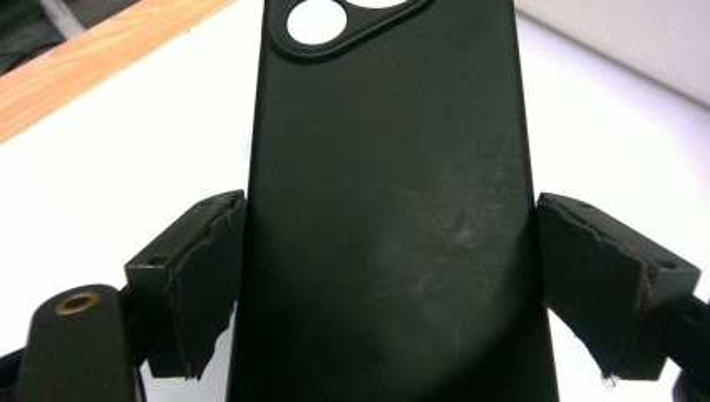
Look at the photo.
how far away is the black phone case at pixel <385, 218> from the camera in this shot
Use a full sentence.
From where the picture was taken, the black phone case at pixel <385, 218> is about 88 millimetres away.
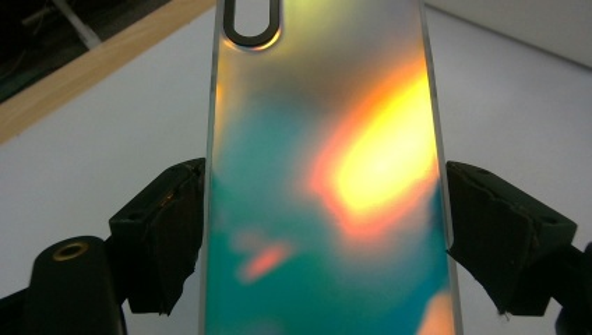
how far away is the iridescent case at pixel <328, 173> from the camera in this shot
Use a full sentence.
From where the picture was taken, the iridescent case at pixel <328, 173> is about 81 millimetres away.
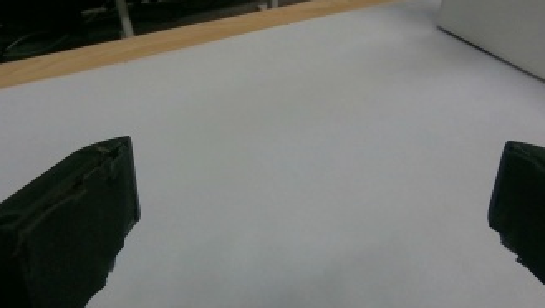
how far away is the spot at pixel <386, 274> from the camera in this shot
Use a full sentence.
From where the picture was taken, the spot at pixel <386, 274> is about 209 millimetres away.
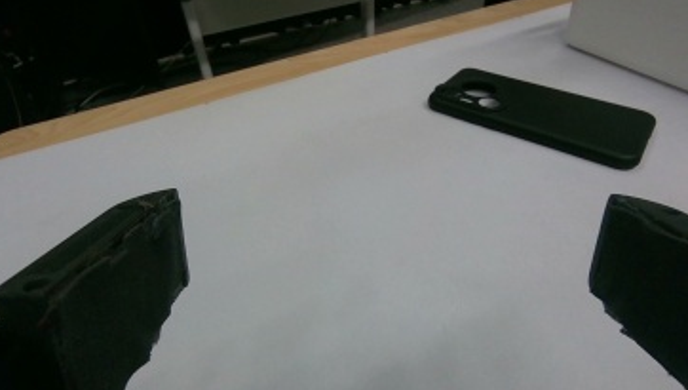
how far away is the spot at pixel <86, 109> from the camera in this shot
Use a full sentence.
From where the picture was taken, the spot at pixel <86, 109> is about 1685 millimetres away.
